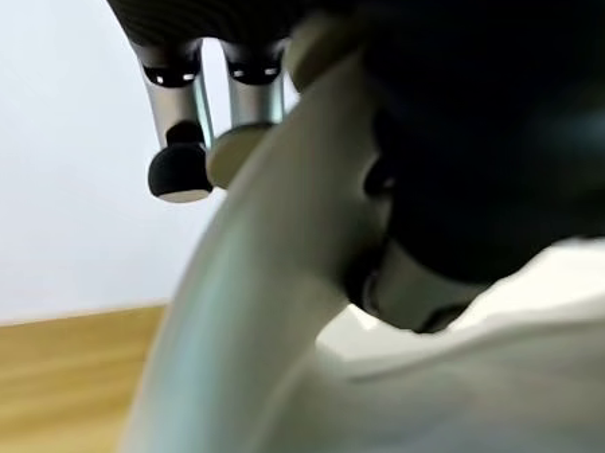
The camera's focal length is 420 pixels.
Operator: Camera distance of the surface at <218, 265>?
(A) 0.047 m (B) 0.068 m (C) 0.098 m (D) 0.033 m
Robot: B
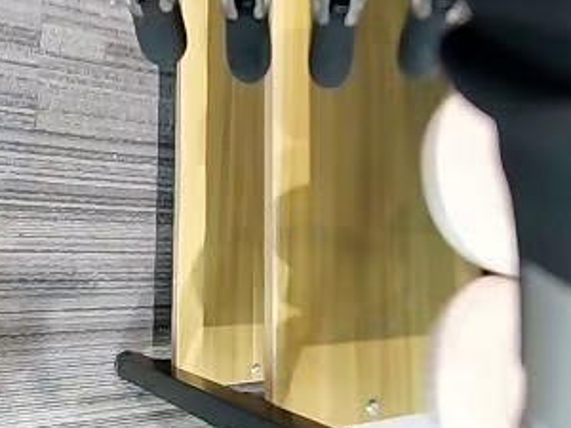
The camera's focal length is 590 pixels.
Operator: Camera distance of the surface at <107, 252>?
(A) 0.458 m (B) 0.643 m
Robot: B
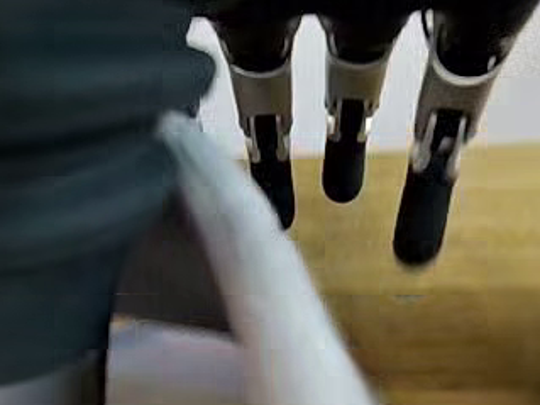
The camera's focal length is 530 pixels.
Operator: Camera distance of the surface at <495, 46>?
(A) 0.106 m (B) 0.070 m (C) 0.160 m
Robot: A
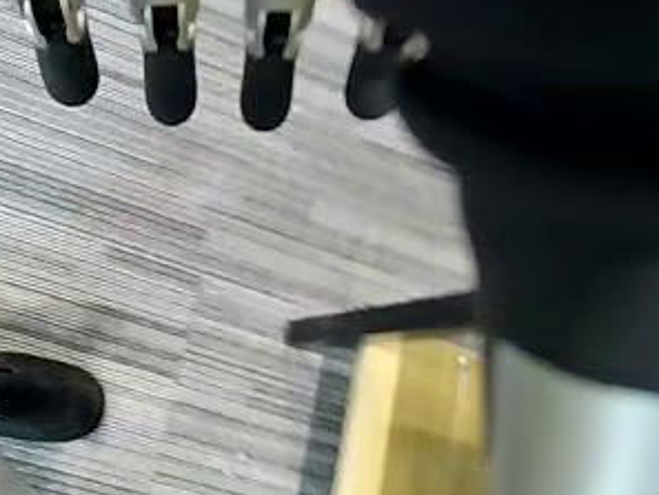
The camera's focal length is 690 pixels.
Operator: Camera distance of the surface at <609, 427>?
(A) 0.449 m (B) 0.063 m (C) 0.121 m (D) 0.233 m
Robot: B
